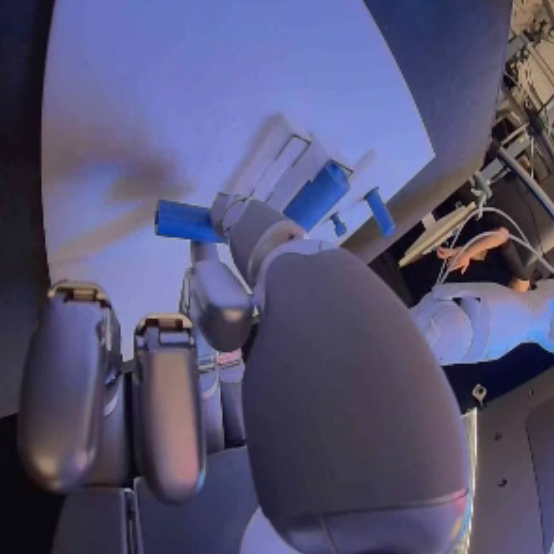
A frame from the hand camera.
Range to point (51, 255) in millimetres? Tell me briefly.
About 104 mm from the camera.
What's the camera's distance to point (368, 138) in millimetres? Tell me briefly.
I'd estimate 192 mm.
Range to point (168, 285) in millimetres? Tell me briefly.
Roughly 205 mm from the viewpoint.
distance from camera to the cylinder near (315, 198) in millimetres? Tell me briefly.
169 mm, roughly.
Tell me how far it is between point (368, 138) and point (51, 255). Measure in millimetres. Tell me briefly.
Close to 230 mm.
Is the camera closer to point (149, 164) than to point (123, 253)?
Yes.
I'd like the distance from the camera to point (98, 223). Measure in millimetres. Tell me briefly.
Roughly 113 mm from the viewpoint.
